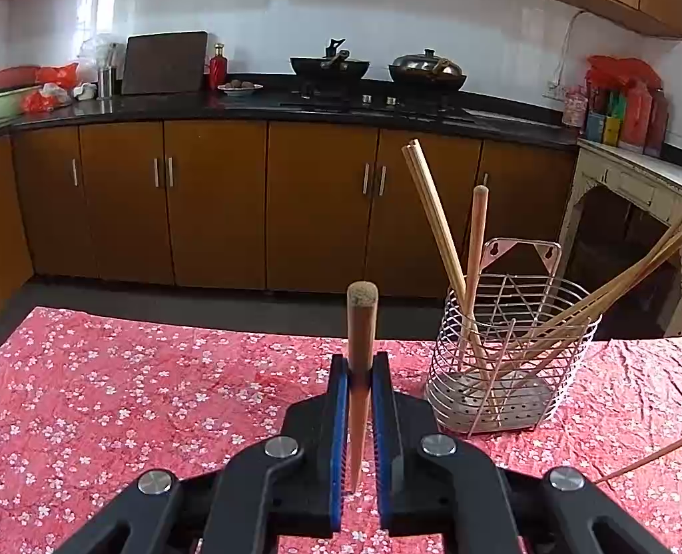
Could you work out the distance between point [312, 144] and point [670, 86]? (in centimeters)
190.2cm
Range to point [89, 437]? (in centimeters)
30.3cm
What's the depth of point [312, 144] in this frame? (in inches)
52.8in
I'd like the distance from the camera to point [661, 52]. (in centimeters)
146.5cm
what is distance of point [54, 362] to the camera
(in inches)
14.5in
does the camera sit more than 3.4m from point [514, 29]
no
